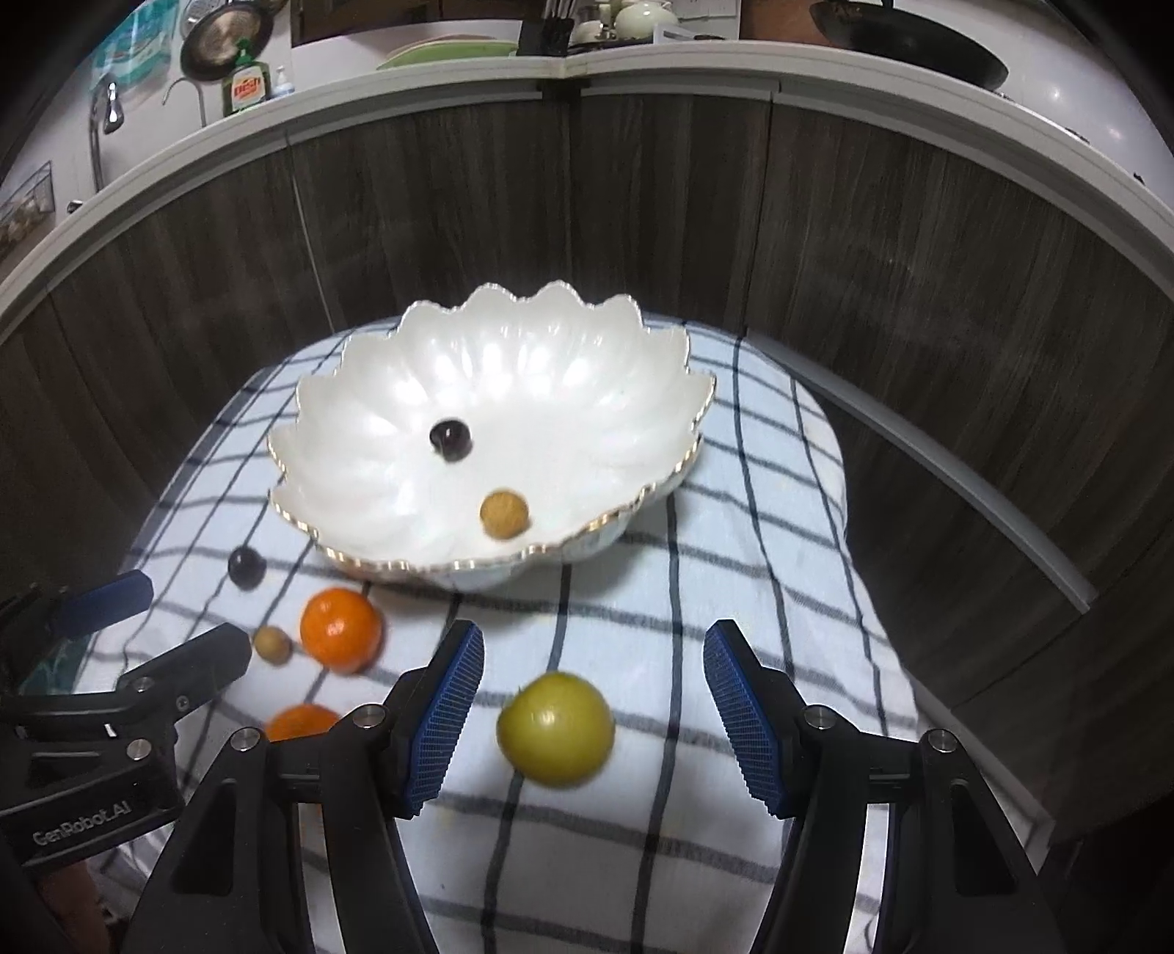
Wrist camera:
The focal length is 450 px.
Question: If you were aiming the camera, would you swing it right or left to put the checked cloth at (770, 514) dead centre?
Answer: right

Question: Suppose one were moved onto the camera's line of sight to the other, both keeping their distances. Which of the tan longan or the green fruit at (556, 729) would be blocked?
Answer: the tan longan

